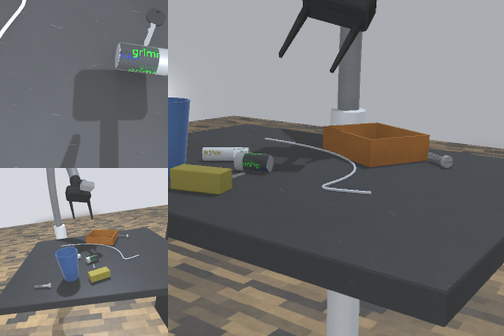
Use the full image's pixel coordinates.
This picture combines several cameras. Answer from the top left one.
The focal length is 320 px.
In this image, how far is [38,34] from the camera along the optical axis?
1.018ft

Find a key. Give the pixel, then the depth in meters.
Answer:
(154, 22), 0.329 meters

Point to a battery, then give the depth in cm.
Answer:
(142, 59), 28.5 cm

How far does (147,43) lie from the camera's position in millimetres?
318

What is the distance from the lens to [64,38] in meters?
0.31

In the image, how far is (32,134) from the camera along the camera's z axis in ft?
0.89

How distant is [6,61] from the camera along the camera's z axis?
0.30 meters
